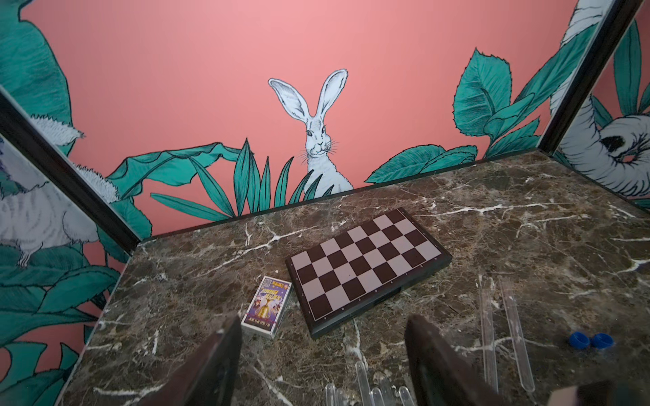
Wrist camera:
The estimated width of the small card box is 63 mm.
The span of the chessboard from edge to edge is 144 mm.
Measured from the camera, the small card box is 387 mm away.
